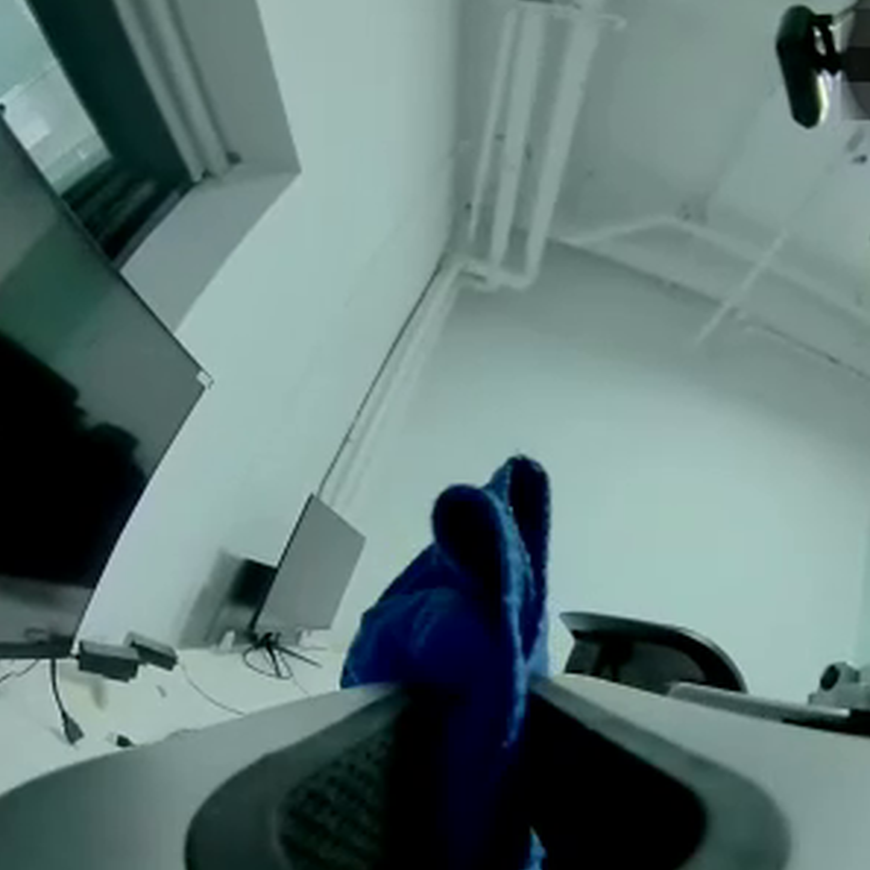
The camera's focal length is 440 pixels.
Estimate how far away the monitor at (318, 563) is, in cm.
125.2
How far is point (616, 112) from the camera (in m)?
1.813
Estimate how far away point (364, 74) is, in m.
0.838
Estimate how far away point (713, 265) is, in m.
2.332
